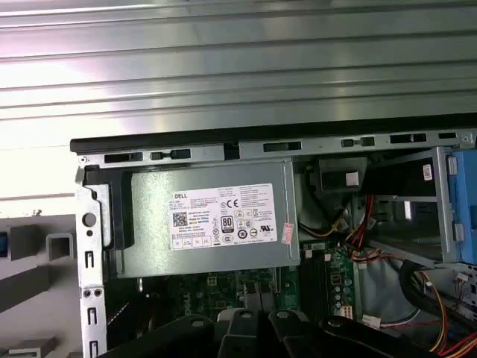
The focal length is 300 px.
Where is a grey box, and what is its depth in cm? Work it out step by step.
Pixel: (150, 257)
Opposite edges: (133, 224), (295, 211)
Apparent span = sqrt((295 - 133)^2 + (224 - 211)^2) = 163 px
Actual span ≈ 11.8 cm
Depth = focal length * actual span / apparent span = 300 * 11.8 / 163 = 21.7 cm
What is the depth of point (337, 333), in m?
0.102
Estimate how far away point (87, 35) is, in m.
0.382
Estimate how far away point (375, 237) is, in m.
0.332
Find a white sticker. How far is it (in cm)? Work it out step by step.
Pixel: (229, 215)
Opposite edges: (170, 221), (274, 212)
Apparent span = sqrt((274 - 170)^2 + (221 - 212)^2) = 104 px
Actual span ≈ 7.7 cm
Depth = focal length * actual span / apparent span = 300 * 7.7 / 104 = 22.2 cm
